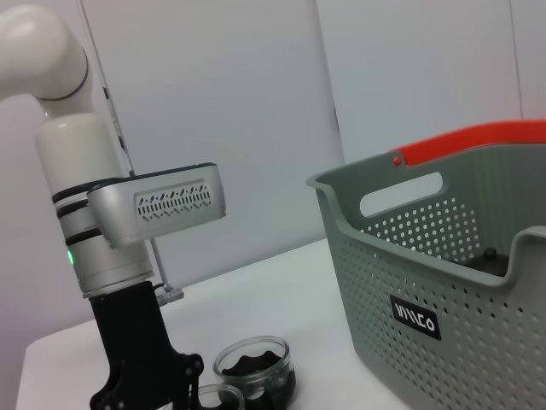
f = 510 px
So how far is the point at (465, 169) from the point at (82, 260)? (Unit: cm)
About 42.1 cm.
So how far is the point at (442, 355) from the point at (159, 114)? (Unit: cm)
About 61.4 cm.
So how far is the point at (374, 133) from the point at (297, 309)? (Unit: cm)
About 32.7 cm.
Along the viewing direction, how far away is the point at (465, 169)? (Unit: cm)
About 59.6 cm.
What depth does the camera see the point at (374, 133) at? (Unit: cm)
About 84.6 cm.
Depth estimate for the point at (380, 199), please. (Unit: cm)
About 89.7 cm.
